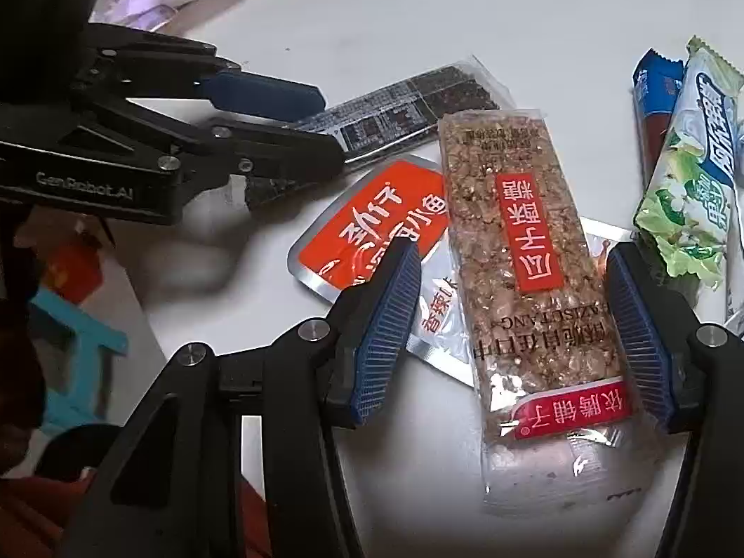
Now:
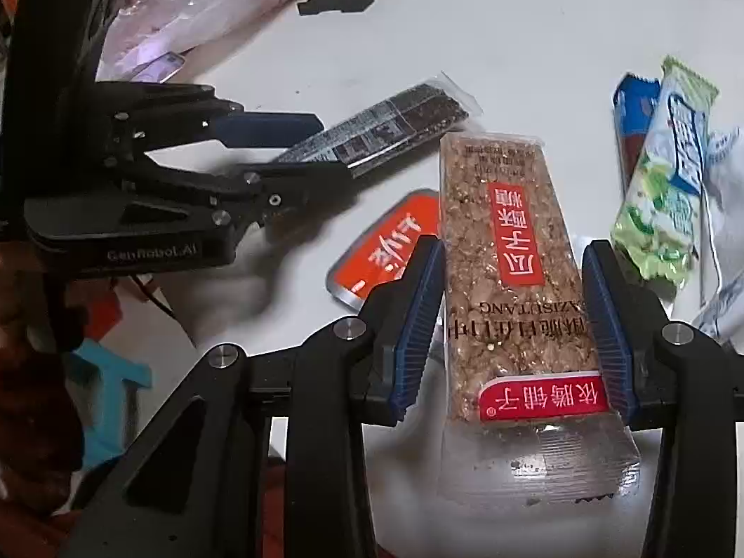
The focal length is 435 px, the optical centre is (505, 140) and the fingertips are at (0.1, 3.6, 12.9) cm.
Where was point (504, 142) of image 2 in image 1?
[505, 120]
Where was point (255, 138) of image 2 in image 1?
[248, 102]
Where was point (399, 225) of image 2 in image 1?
[376, 196]
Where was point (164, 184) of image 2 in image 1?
[123, 118]
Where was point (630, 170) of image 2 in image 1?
[654, 152]
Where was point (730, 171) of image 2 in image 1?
out of view
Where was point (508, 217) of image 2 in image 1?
[520, 214]
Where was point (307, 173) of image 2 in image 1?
[291, 142]
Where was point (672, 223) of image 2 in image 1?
[705, 213]
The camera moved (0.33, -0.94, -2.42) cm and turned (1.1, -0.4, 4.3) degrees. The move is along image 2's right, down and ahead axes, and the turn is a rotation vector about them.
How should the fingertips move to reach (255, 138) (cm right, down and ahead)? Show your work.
In image 1: (248, 102)
Lens distortion: too large to triangulate
Estimated depth: about 19.2 cm
Right of the camera: about -12.6 cm
Down from the camera: about -0.1 cm
Offset = (right, down, depth) - fingertips = (-12.6, -0.1, 19.2) - (0.1, 3.6, 12.9) = (-12.7, -3.7, 6.3) cm
If I closed now, would that point be between the fingertips? no
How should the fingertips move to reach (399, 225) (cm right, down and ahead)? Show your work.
In image 1: (376, 196)
Lens distortion: too large to triangulate
Estimated depth: about 17.7 cm
Right of the camera: about -4.5 cm
Down from the camera: about 3.6 cm
Offset = (right, down, depth) - fingertips = (-4.5, 3.6, 17.7) - (0.1, 3.6, 12.9) = (-4.6, 0.0, 4.8) cm
If I closed now, would that point be between the fingertips? no
